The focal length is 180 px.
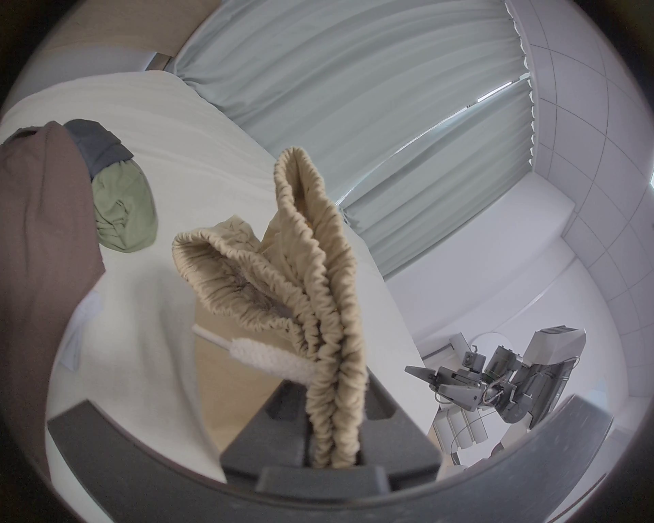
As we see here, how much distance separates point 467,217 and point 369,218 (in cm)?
132.7

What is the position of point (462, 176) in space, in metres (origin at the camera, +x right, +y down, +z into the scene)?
(1.285, -0.808, 1.312)

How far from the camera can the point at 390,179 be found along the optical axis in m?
1.277

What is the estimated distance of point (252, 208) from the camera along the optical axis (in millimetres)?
439

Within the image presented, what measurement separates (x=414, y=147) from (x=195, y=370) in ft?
5.150

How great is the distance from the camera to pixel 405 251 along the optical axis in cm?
194.9

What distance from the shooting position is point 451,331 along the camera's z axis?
1.830 m

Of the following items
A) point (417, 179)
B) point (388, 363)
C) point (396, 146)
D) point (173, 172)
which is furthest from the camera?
point (417, 179)

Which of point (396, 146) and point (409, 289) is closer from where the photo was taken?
point (396, 146)

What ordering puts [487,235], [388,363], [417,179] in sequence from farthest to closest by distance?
[487,235] > [417,179] > [388,363]

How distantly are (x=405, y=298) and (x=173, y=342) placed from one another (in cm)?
224.9

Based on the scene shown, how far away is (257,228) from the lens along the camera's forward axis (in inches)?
16.05

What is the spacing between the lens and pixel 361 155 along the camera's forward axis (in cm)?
109.4

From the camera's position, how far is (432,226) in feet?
5.711

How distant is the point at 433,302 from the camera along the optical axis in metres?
1.867

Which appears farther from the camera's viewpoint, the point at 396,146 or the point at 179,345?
the point at 396,146

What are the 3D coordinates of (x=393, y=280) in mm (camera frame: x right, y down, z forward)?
(866, 249, 2194)

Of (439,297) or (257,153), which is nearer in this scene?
(257,153)

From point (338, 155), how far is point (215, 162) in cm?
88.5

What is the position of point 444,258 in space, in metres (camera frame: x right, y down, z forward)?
(1.423, -0.039, 1.901)

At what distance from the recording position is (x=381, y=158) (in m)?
1.127

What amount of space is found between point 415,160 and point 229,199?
4.495ft

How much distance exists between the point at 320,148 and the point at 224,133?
61.9cm
